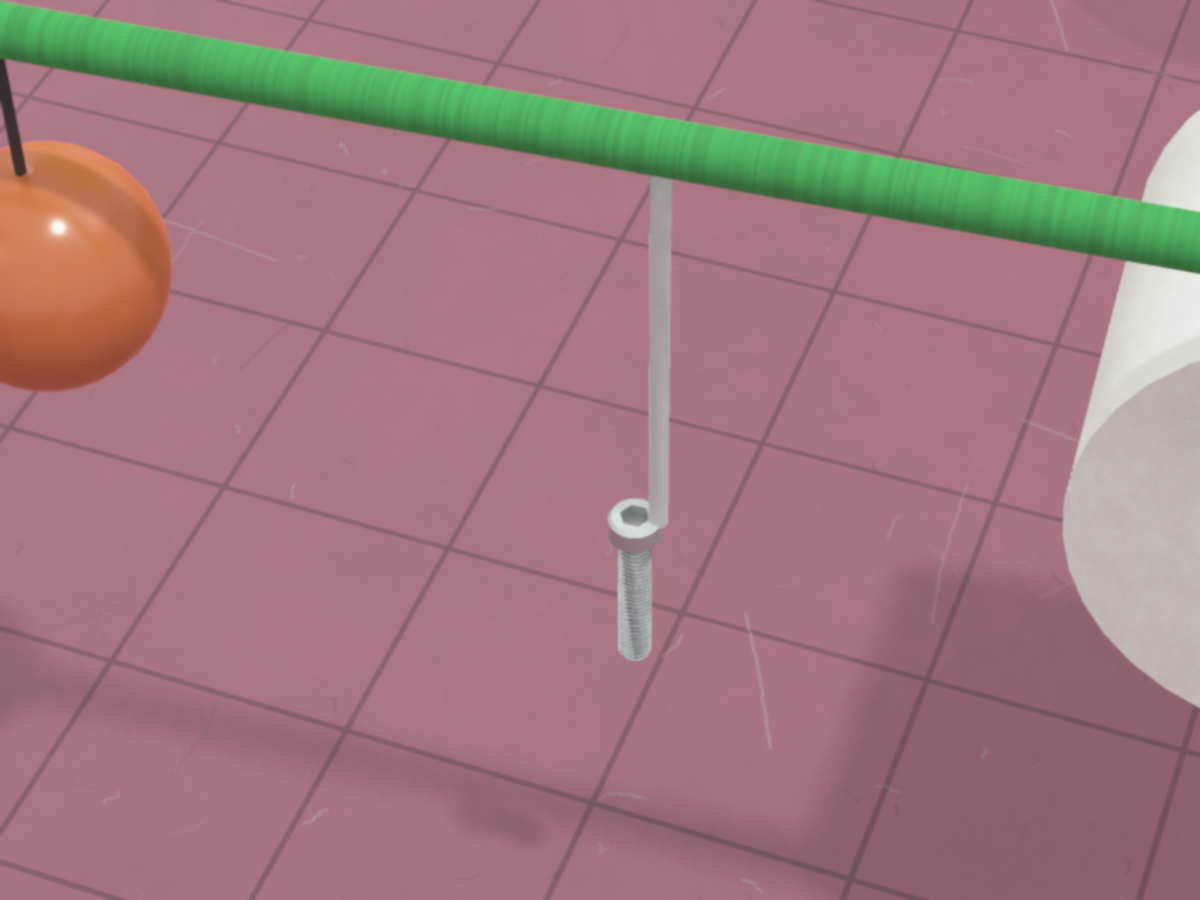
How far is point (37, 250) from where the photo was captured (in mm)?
470

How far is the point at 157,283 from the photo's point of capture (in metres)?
0.48

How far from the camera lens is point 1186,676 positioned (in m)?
0.47

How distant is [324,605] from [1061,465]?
0.551ft

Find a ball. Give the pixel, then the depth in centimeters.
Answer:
(76,268), 47.2 centimeters

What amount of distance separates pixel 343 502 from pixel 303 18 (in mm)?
179

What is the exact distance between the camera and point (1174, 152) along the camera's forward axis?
495mm

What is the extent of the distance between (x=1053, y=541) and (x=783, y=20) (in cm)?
19.5

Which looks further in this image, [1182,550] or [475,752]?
[475,752]

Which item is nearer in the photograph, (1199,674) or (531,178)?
(1199,674)

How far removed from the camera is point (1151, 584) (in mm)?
463

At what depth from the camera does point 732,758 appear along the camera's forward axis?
1.923 ft

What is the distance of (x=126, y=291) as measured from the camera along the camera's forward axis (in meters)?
0.48

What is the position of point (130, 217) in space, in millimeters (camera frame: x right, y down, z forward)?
(-79, -39, 480)

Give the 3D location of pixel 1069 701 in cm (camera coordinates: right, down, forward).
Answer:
(9.8, 5.2, 59.6)

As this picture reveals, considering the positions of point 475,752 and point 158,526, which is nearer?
point 475,752

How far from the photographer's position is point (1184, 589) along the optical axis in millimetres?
462

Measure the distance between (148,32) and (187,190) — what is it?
0.27 metres
